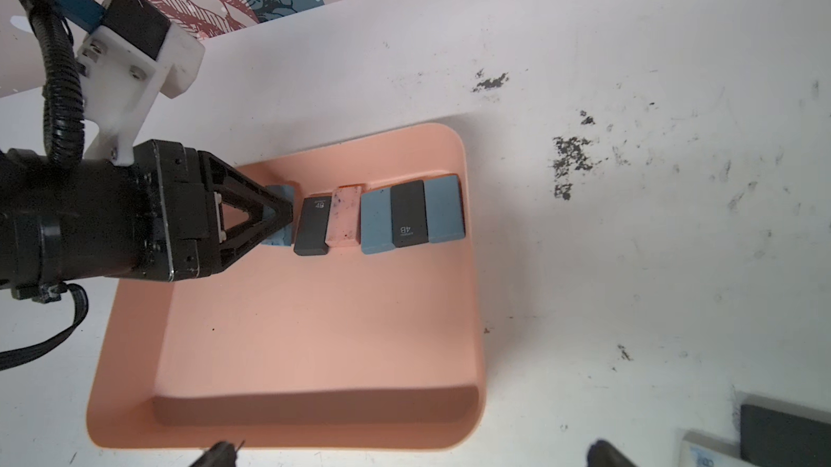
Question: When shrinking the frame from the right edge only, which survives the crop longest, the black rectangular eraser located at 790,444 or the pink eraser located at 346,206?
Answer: the pink eraser

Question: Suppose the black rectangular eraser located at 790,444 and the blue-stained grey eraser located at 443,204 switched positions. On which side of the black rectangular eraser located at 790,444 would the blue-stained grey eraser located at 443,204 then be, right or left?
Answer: right

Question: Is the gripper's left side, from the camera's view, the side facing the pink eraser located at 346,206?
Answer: yes

